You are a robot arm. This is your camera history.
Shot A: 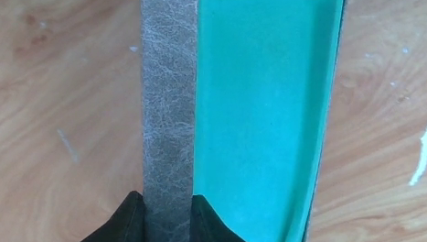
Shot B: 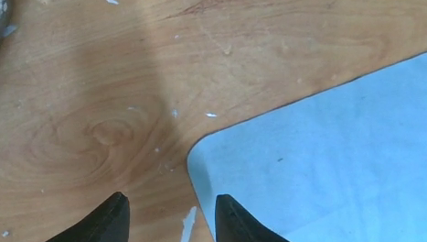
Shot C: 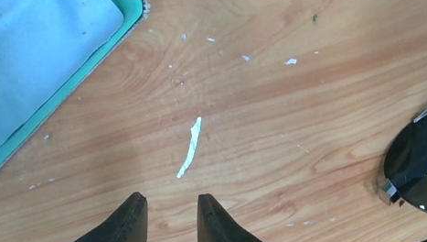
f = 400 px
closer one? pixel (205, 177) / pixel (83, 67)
Pixel (83, 67)
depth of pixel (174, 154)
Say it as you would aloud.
Twenty-one centimetres
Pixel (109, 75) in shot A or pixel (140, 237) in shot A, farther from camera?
Pixel (109, 75) in shot A
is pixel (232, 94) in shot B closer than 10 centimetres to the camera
No
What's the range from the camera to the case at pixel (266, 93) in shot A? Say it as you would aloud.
Twenty centimetres
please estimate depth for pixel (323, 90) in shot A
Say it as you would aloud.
Twenty centimetres
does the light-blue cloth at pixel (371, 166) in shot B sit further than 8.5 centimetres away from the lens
Yes
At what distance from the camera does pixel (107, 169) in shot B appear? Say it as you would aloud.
Fifteen centimetres
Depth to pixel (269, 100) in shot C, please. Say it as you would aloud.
Twenty-two centimetres
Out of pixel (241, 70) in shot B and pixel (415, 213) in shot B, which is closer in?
Pixel (241, 70) in shot B
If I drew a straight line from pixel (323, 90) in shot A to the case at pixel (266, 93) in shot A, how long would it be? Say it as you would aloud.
Three centimetres
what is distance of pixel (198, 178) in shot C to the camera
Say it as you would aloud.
Twenty-one centimetres
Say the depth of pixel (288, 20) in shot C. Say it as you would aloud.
Twenty-two centimetres
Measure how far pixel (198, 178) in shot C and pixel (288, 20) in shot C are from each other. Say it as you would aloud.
Ten centimetres
